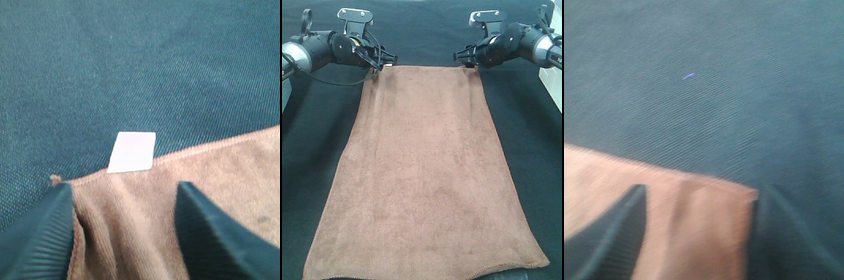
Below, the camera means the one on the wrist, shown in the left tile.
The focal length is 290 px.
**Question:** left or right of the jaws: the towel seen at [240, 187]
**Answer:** The towel seen at [240, 187]? right.

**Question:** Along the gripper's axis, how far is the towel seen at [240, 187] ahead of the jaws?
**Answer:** 6.3 centimetres or so.

